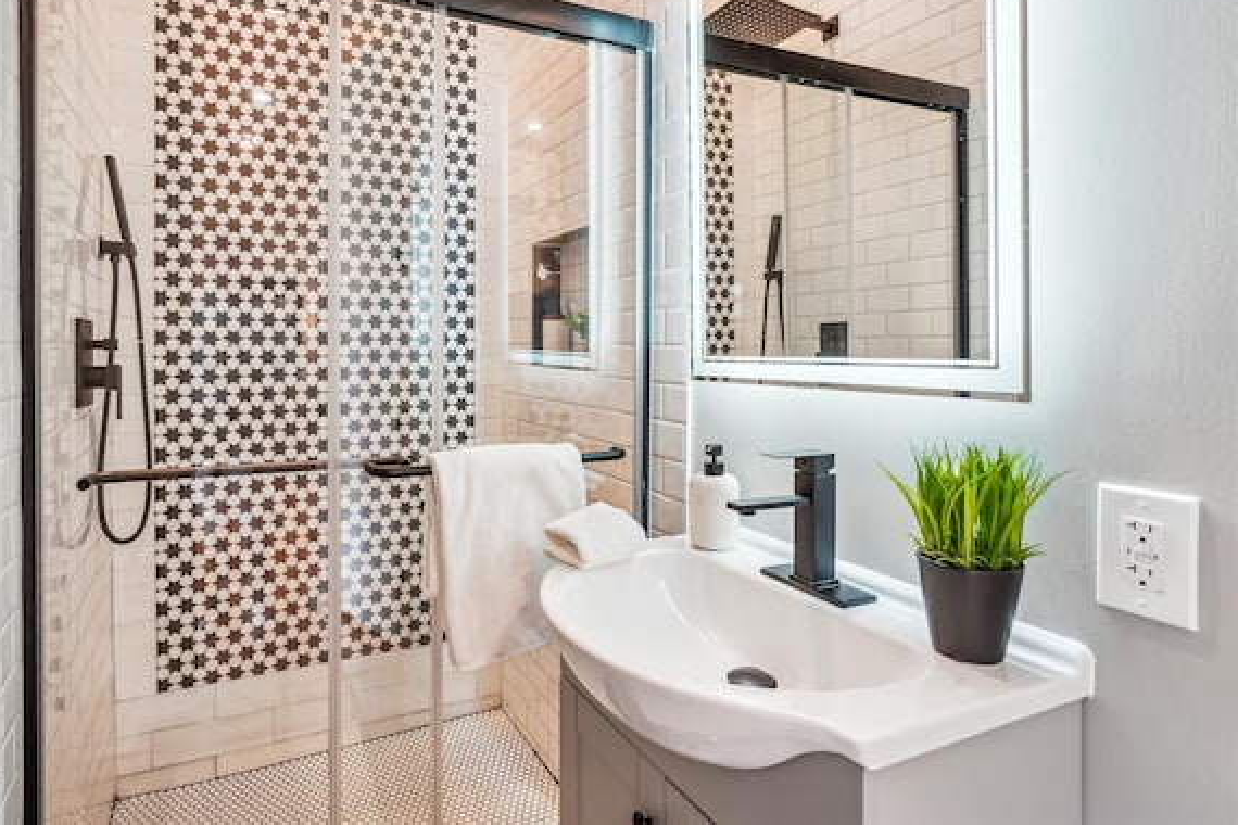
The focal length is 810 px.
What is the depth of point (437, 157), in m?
1.41
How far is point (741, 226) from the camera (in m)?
1.28
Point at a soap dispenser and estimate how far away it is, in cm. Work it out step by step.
Location: (713, 504)
Endpoints: (713, 446), (713, 550)
Span in pixels = 550 - 446 = 104 px
True span ~ 14.9 cm
Depth = focal length * true span / span in pixels = 810 * 14.9 / 104 = 116.0 cm
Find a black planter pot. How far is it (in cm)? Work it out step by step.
Location: (969, 611)
Endpoints: (921, 554), (1004, 656)
Span in pixels = sqrt((1004 - 921)**2 + (656 - 554)**2) = 132 px
True span ~ 13.0 cm
Depth = focal length * true span / span in pixels = 810 * 13.0 / 132 = 79.8 cm
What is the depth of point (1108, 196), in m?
0.80
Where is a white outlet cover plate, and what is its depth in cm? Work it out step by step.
Location: (1173, 546)
Endpoints: (1130, 487), (1171, 624)
Span in pixels = sqrt((1171 - 1130)**2 + (624 - 487)**2) = 143 px
True span ~ 13.3 cm
Depth = focal length * true span / span in pixels = 810 * 13.3 / 143 = 75.3 cm
